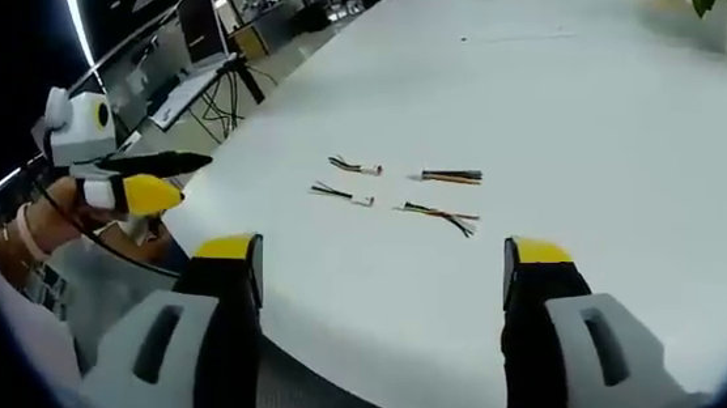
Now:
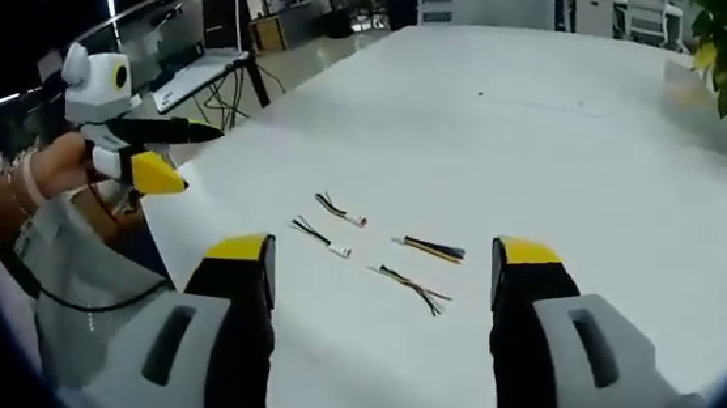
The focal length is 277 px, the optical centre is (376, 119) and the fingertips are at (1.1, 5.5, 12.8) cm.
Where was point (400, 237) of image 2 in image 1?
[417, 173]
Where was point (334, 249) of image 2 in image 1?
[356, 200]
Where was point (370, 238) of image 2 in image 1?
[389, 182]
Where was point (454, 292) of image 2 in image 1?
[480, 210]
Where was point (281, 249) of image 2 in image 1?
[305, 214]
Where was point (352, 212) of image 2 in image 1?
[366, 164]
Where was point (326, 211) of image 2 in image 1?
[341, 170]
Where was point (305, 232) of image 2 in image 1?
[325, 193]
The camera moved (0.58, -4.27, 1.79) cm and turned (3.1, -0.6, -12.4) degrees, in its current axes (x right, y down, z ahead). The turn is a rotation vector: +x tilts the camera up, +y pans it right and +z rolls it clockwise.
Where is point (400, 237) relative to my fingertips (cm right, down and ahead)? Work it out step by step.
Same point in image 1: (417, 173)
Lens distortion: too large to triangulate
Depth by eye ≈ 28.6 cm
Right of the camera ≈ 2.7 cm
Down from the camera ≈ 13.1 cm
Offset = (right, down, depth) − fingertips = (2.7, 13.1, 28.6) − (1.1, 5.5, 12.8) = (1.6, 7.6, 15.8) cm
Would closing now pinch that exact spot? no
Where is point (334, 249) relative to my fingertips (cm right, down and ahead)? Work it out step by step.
Same point in image 1: (356, 200)
Lens distortion: too large to triangulate
Depth by eye ≈ 28.7 cm
Right of the camera ≈ -4.8 cm
Down from the camera ≈ 14.8 cm
Offset = (right, down, depth) − fingertips = (-4.8, 14.8, 28.7) − (1.1, 5.5, 12.8) = (-5.9, 9.3, 15.9) cm
Would closing now pinch that exact spot? no
